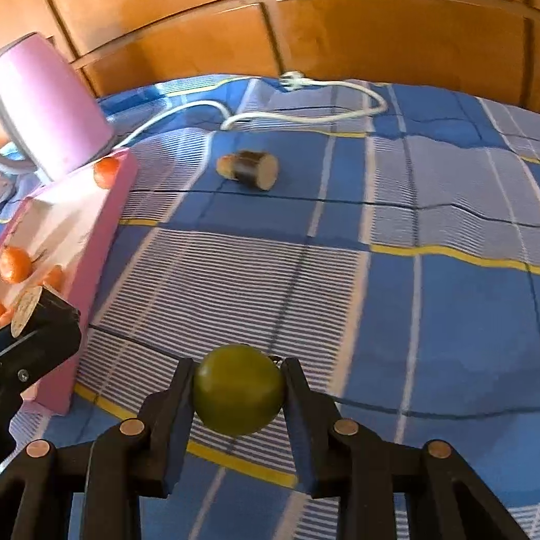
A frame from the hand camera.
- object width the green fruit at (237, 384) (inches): 1.2
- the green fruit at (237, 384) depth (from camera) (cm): 9.8
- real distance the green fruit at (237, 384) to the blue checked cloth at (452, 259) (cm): 17.0
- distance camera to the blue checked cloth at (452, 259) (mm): 176
